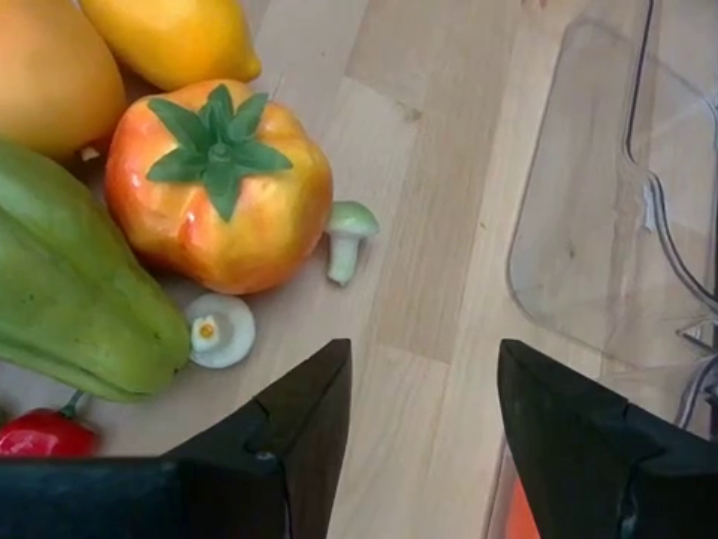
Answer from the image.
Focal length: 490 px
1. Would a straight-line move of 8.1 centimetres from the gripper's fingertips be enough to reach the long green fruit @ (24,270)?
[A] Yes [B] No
B
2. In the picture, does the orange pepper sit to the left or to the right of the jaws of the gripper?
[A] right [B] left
B
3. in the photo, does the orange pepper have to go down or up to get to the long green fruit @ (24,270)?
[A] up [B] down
B
